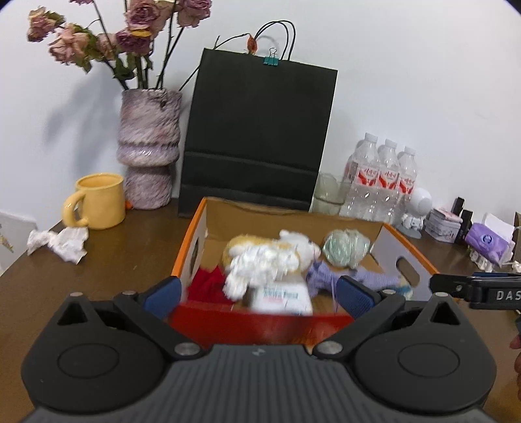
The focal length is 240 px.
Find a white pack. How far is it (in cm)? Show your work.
Position in the image: (280, 298)
Edges: (249, 294), (309, 294)
Size in pixels = 309 - 249 = 60 px
True size ≈ 6.3 cm
Depth = focal length * true size / size in pixels = 240 * 6.3 / 60 = 25.2 cm
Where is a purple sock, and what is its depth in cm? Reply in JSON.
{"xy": [326, 277], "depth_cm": 27.3}
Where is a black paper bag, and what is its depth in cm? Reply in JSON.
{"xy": [257, 137], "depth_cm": 42.2}
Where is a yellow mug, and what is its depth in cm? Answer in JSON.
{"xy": [98, 202], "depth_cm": 34.4}
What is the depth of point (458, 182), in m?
0.598
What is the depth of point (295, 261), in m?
0.255
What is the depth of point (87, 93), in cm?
44.5
